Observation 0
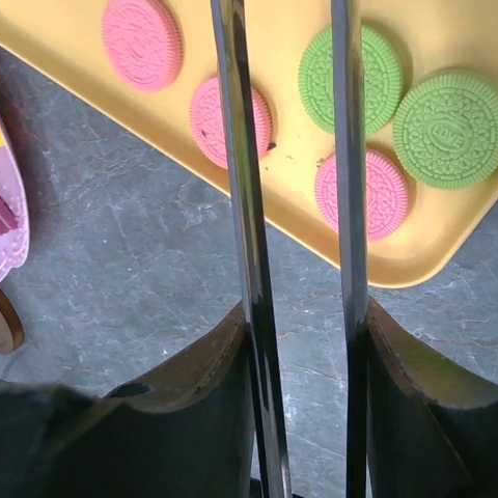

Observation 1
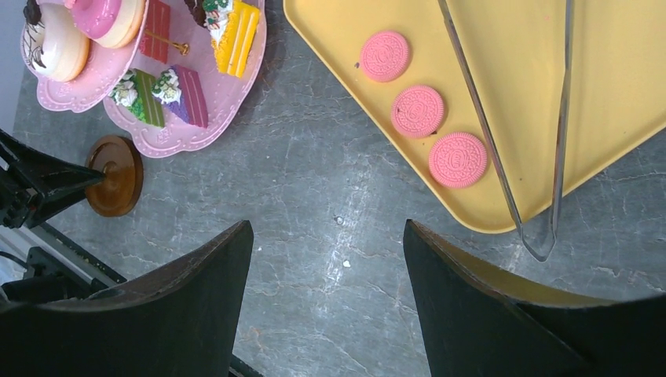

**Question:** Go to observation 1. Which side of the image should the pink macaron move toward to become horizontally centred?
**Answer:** left

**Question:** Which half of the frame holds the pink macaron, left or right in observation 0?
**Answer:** right

